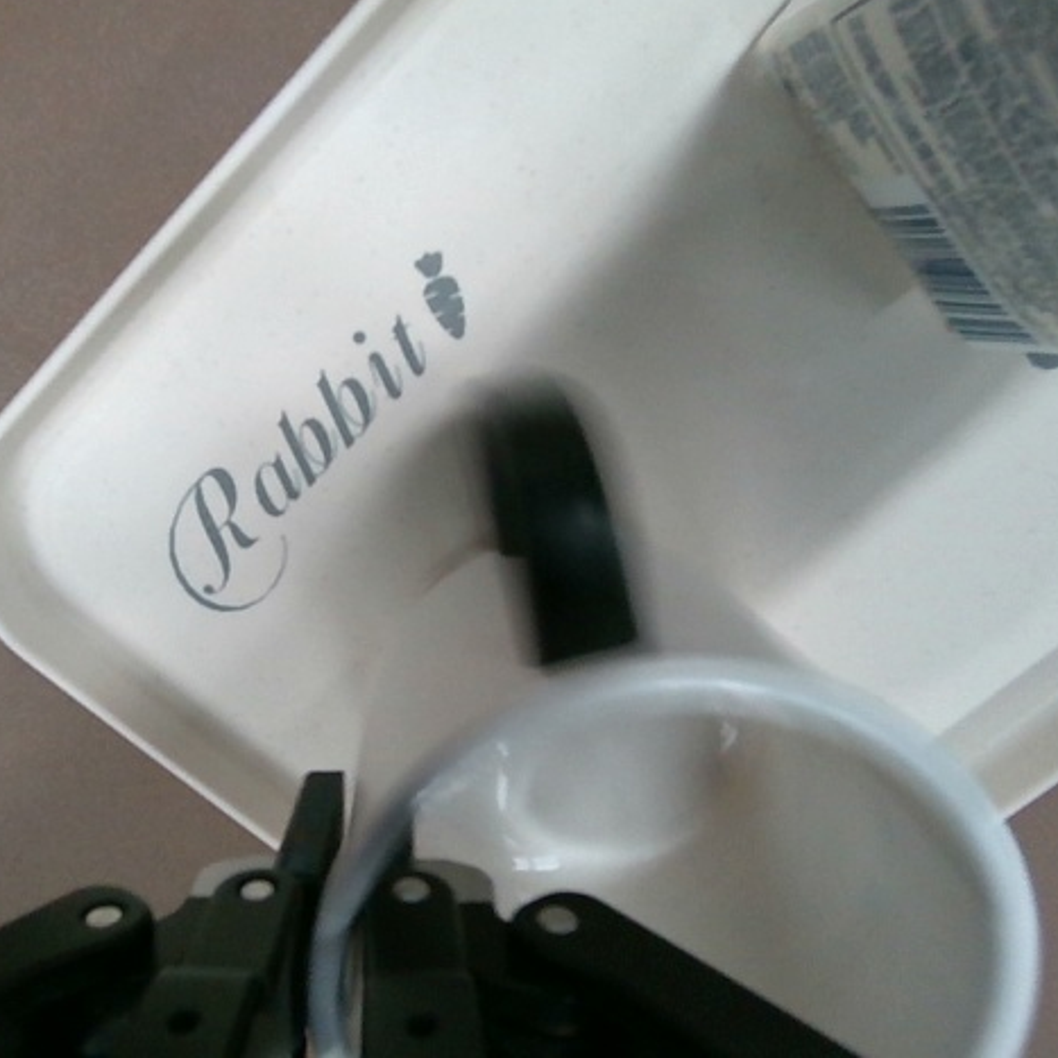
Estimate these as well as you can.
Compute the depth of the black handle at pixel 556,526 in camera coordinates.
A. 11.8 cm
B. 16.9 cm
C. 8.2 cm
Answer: A
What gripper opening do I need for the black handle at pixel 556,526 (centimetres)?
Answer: 1.6 cm
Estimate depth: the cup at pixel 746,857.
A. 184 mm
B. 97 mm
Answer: A
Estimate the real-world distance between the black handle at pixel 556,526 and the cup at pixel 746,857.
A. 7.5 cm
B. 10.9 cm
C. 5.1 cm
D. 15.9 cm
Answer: B
